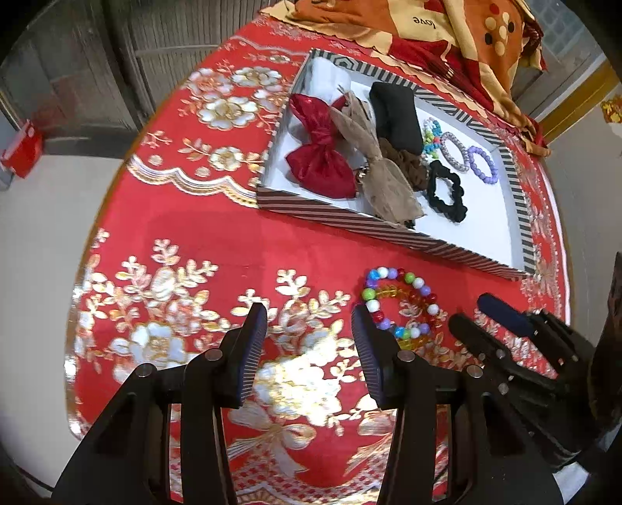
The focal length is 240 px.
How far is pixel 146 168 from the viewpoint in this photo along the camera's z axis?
0.169 meters

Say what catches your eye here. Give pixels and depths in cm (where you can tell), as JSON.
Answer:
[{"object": "red bow", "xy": [321, 155], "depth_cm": 18.9}, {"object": "multicoloured bead bracelet", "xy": [400, 301]}, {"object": "striped tray", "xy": [350, 223], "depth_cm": 18.0}, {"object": "red box", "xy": [20, 150]}]

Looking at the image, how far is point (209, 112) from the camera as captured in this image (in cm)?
20.4

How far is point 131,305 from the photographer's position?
0.148 metres

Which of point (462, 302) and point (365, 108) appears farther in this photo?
point (462, 302)

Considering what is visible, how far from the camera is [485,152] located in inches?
11.24

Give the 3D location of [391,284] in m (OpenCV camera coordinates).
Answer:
(0.069, 0.026, 0.189)

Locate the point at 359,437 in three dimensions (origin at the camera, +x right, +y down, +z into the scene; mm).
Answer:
(43, 154, 154)

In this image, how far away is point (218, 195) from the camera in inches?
7.28

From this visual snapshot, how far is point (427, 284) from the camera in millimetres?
200

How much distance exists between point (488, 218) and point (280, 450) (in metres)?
0.340

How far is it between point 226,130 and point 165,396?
0.223 m

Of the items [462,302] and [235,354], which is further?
[462,302]

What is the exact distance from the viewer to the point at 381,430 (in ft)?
0.519

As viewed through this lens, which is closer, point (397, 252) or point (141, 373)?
point (141, 373)

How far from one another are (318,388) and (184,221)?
0.552 ft

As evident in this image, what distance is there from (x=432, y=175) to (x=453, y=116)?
0.525ft

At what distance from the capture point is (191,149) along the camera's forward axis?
0.190 m
